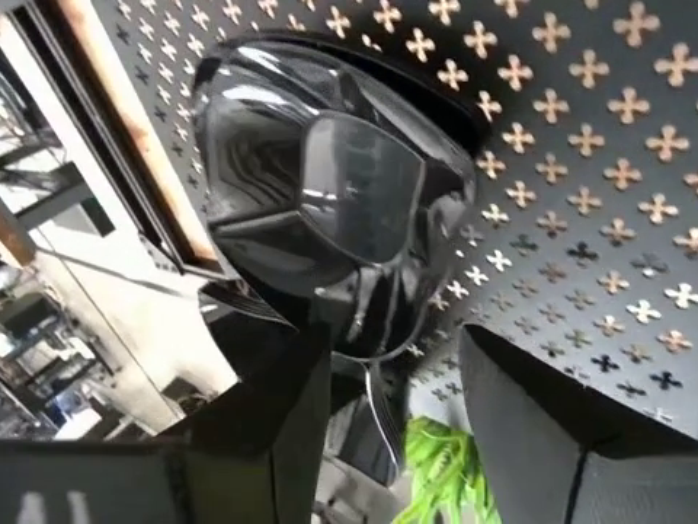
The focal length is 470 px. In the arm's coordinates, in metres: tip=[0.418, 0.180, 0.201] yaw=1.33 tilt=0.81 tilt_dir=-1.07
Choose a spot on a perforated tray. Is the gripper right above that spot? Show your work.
Perforated tray: pixel (634, 189)
Going straight down, the gripper lands at: (511, 218)
Offset right in the image ≈ 0.026 m
Offset up in the image ≈ 0.022 m
Image right, in the arm's axes = (cos(yaw), sin(yaw)) = (cos(1.33), sin(1.33)) = (0.238, 0.971)
Image up, in the arm's axes = (-sin(yaw), cos(yaw)) = (-0.971, 0.238)
Move = offset right × image right + offset up × image up = 0.026 × (0.238, 0.971) + 0.022 × (-0.971, 0.238) = (-0.015, 0.030) m
Goal = tip + move = (0.418, 0.180) + (-0.015, 0.030) = (0.403, 0.210) m
Distance to move = √((-0.015)² + 0.030²) = 0.034 m
Lined up (within 0.02 m)? 0.034 ≥ 0.02, so no
